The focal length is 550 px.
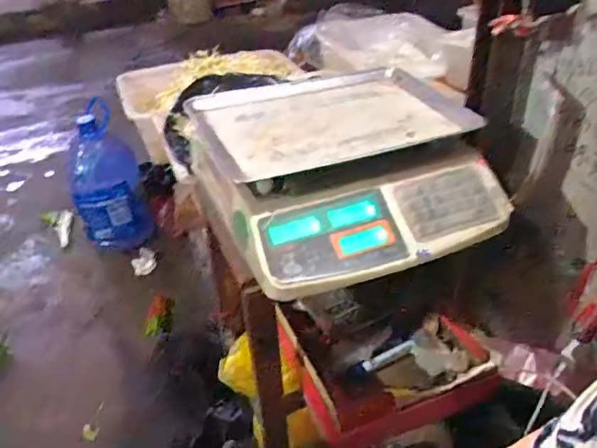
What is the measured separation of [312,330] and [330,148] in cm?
26.7

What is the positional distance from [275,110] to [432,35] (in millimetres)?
775

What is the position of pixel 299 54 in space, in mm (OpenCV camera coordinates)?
(3, -413, 1350)

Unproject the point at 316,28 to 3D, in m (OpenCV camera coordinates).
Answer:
(0.045, -0.483, 1.370)

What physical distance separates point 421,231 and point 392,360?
9.78 inches

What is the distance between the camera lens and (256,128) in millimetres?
700

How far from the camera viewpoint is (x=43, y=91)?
2352 mm

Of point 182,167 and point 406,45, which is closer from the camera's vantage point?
point 182,167

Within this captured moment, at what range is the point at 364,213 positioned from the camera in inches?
24.79

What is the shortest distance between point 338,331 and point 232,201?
0.279 m

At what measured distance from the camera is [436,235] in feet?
2.078

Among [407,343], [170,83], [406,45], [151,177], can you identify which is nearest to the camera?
[407,343]

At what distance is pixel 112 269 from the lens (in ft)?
5.038

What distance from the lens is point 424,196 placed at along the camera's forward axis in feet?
2.163

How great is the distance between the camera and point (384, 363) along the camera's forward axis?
795 mm

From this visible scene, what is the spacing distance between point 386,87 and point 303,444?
56.5 centimetres

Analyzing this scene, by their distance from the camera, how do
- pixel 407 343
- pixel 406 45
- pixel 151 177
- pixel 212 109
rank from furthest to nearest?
pixel 151 177, pixel 406 45, pixel 407 343, pixel 212 109

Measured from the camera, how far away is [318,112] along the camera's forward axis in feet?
2.484

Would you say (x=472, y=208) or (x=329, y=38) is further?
(x=329, y=38)

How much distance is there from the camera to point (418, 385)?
782 millimetres

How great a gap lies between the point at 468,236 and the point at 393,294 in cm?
19.8

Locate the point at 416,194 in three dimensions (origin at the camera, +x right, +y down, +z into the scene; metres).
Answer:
(0.141, -0.035, 0.658)

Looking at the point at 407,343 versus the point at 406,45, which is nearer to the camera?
the point at 407,343
